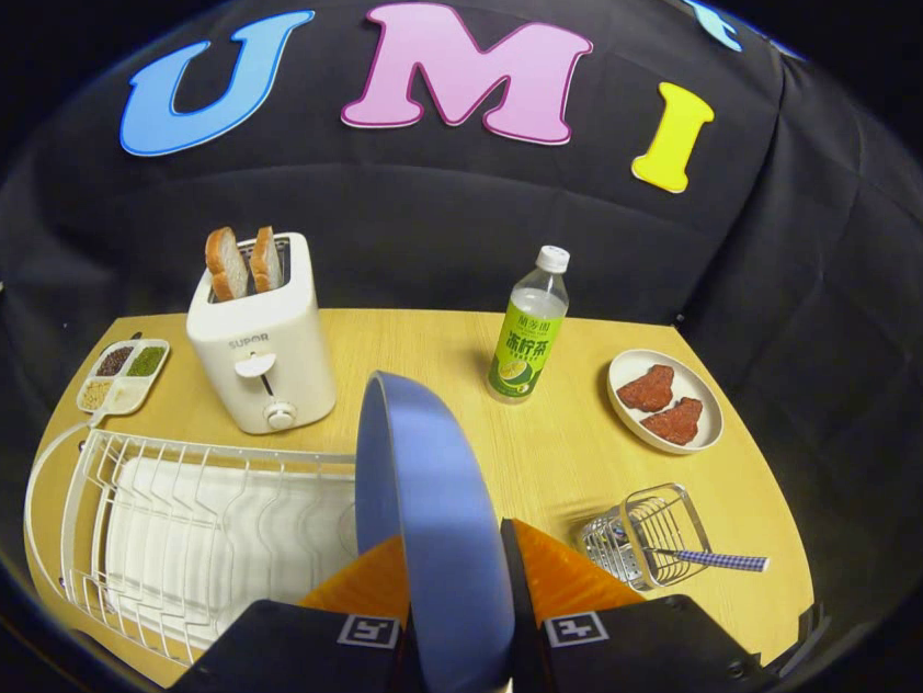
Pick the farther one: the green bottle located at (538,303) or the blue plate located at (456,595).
green bottle
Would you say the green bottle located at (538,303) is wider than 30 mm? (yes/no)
Yes
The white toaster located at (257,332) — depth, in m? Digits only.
0.252
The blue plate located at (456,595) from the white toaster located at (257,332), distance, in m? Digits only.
0.269
